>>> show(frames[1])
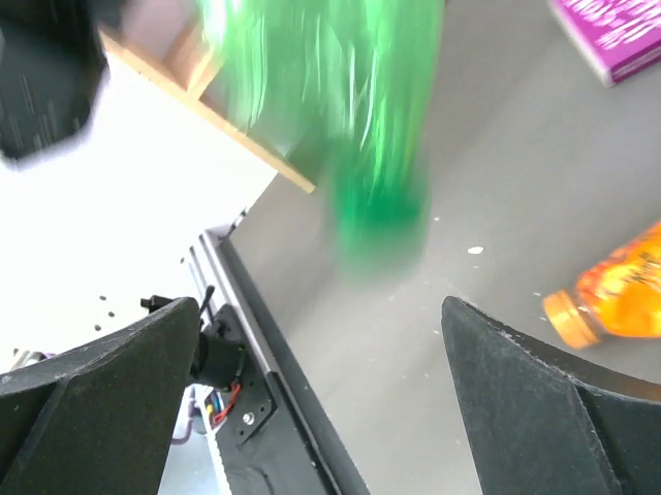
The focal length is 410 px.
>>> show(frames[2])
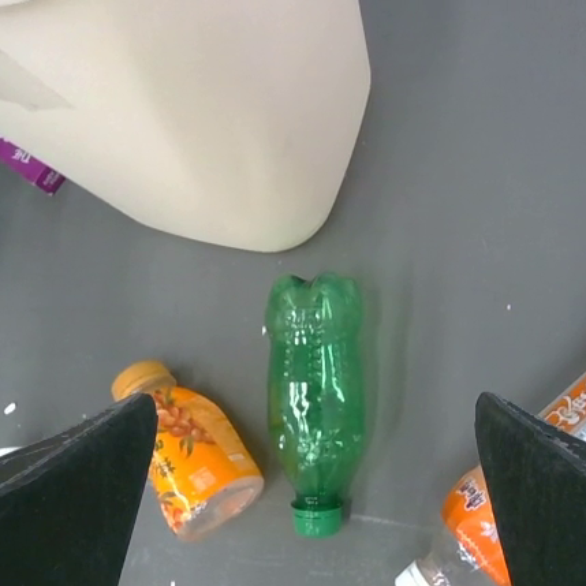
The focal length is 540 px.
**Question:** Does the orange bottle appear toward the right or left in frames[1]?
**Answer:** Right

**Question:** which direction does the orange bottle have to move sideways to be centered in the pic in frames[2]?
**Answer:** Right

